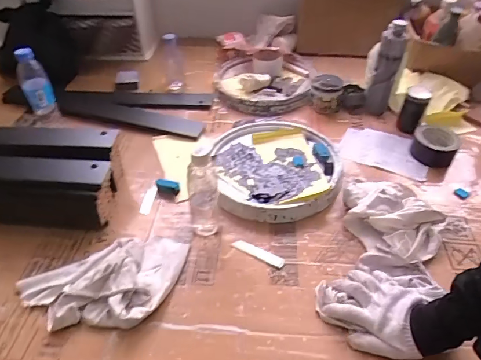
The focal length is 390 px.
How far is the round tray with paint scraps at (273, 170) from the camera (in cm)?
85.4
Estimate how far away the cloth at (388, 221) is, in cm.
72.0
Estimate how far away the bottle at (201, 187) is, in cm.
68.7
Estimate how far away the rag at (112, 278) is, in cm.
63.6
